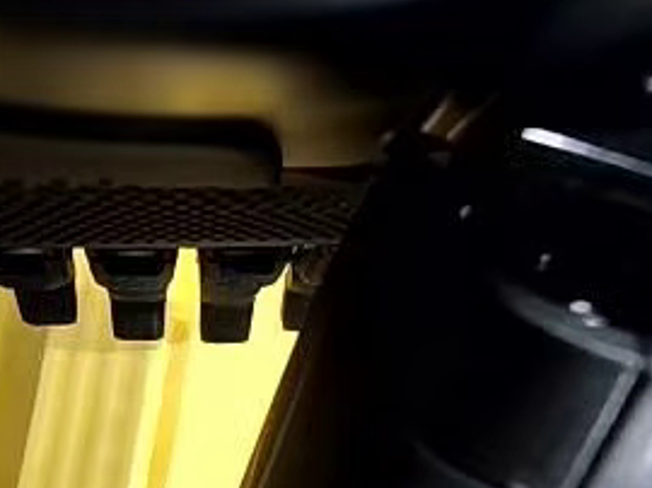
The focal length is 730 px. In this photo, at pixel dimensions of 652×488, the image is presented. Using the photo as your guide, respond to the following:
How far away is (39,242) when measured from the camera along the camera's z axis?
0.093 metres

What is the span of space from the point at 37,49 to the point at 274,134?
20 millimetres

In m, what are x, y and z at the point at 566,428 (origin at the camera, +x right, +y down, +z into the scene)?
(0.019, 0.015, 0.060)

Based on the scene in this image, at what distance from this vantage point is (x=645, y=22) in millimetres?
57

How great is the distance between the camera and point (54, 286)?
0.501 feet

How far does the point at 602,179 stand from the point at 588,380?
17mm

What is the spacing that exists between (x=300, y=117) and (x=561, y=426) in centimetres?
3.2

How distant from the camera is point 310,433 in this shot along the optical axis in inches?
2.71

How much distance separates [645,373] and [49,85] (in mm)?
51

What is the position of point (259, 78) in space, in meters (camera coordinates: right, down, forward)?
(-0.005, -0.012, 0.059)

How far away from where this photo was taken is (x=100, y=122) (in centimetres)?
6.2

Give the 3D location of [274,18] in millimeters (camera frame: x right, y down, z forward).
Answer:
(-4, -15, 55)

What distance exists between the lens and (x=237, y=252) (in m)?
0.131

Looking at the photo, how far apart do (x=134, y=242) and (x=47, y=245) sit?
0.012m

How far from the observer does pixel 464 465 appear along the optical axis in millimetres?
60

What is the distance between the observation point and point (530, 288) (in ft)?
0.200

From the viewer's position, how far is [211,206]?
0.275ft
